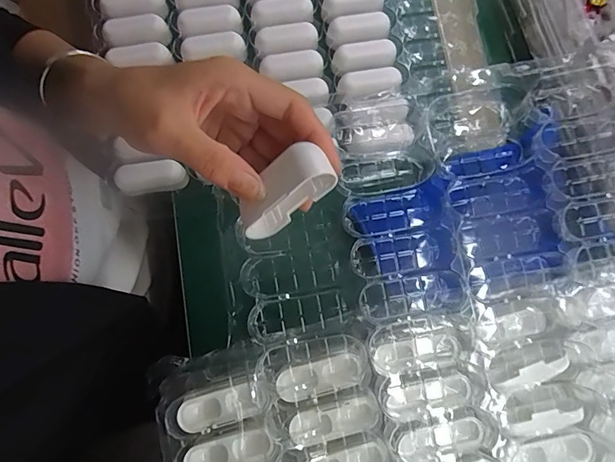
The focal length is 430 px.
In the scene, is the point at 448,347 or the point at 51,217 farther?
the point at 448,347

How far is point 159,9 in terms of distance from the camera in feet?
1.428

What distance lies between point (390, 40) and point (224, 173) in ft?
0.936

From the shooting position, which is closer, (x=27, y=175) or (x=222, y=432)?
(x=27, y=175)

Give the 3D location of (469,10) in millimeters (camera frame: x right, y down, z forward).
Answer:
(172, -234, 452)

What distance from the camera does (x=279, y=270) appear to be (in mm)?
311

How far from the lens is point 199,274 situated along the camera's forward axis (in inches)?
16.66

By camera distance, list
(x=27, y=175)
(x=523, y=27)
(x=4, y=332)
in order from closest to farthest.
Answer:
(x=4, y=332) < (x=27, y=175) < (x=523, y=27)

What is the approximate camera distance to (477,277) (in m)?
0.318

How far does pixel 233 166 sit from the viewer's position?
22.9 centimetres

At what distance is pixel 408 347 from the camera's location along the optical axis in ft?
1.043

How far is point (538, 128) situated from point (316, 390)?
26.1 centimetres

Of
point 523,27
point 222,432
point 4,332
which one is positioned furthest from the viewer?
point 523,27

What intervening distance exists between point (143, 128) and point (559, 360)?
0.323 metres

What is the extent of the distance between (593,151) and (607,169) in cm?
1.7

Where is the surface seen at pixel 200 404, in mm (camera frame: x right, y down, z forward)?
(-79, 128, 314)

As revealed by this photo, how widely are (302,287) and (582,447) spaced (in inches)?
9.37

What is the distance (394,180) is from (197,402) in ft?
0.728

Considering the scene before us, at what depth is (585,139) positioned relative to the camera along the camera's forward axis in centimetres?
32.8

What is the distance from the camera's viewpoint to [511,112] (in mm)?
329

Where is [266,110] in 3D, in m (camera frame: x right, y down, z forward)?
(-0.023, -0.068, 0.242)

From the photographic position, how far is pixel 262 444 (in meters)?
0.308
